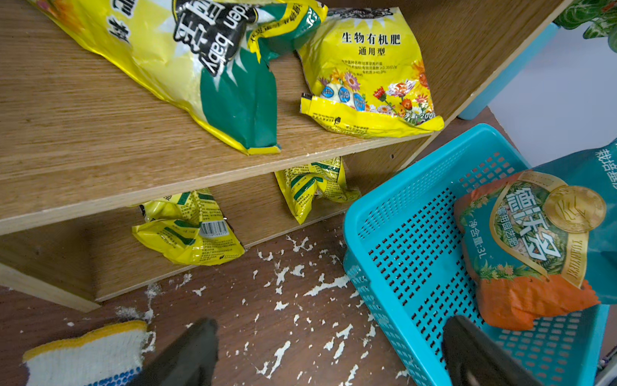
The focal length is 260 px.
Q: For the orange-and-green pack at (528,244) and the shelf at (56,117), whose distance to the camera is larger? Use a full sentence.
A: Seen from the camera, of the orange-and-green pack at (528,244) and the shelf at (56,117) the further one is the orange-and-green pack.
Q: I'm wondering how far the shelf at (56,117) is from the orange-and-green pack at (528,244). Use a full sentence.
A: In the real scene, the orange-and-green pack at (528,244) and the shelf at (56,117) are separated by 0.429 m, point to point.
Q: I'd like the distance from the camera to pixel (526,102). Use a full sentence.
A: In this image, the depth of pixel (526,102) is roughly 0.609 m.
